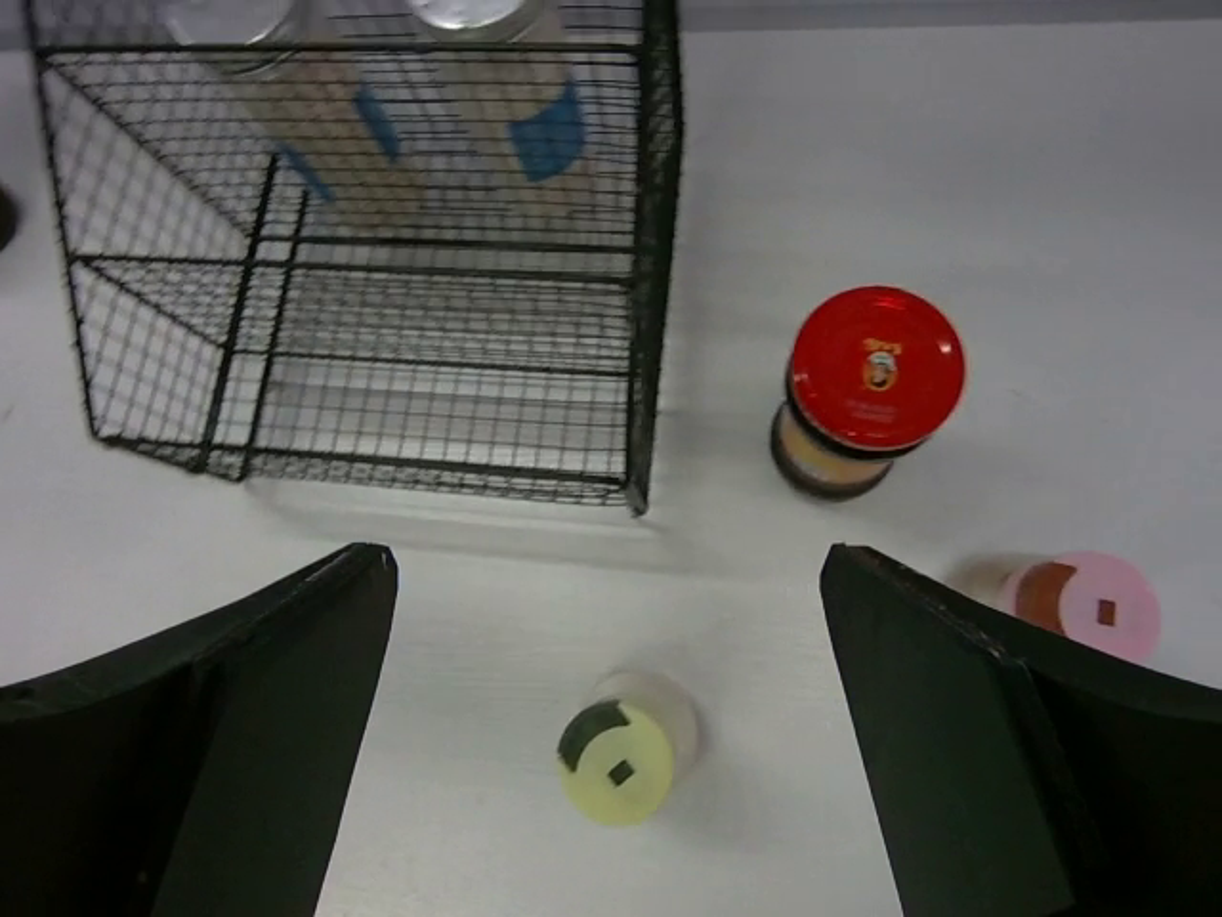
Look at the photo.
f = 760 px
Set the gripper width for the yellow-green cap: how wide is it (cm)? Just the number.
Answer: 4.5
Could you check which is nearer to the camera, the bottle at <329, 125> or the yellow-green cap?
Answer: yellow-green cap
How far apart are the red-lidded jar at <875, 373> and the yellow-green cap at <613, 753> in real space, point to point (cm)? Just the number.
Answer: 17.9
